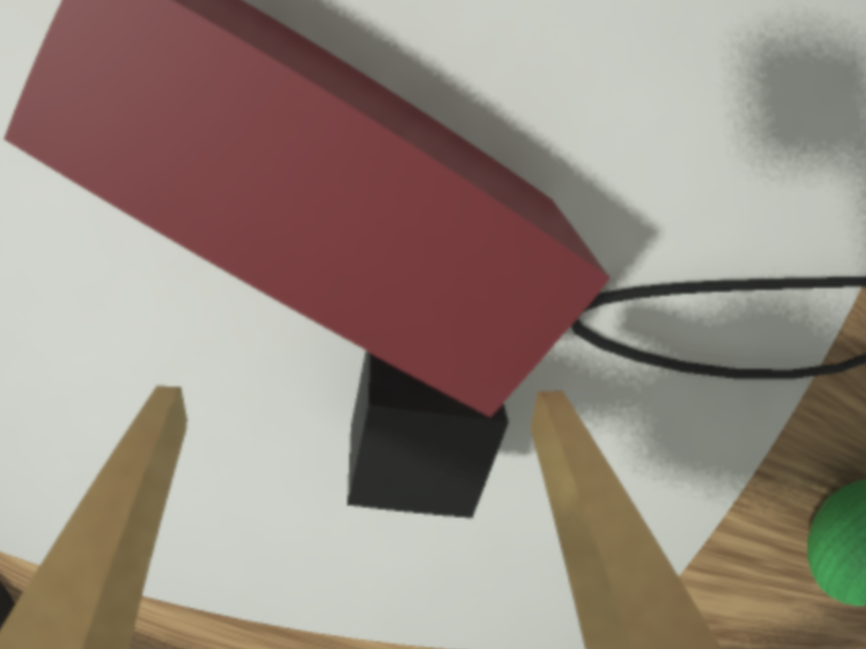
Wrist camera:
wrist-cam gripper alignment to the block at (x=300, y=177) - 0.01 m to the left; 0.05 m up
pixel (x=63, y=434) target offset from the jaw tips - 0.11 m to the left; 0.07 m down; 0.06 m forward
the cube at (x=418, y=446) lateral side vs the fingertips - right
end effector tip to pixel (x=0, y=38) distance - 0.14 m
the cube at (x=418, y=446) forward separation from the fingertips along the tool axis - 0.02 m
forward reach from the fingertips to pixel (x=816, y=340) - 0.06 m
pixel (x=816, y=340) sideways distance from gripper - 0.16 m to the right
